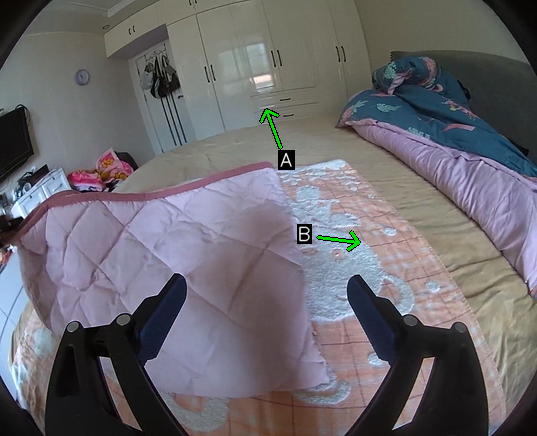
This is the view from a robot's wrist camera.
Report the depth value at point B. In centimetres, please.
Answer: 32.3 cm
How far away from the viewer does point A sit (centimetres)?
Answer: 225.3 cm
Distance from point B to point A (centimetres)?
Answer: 236.6 cm
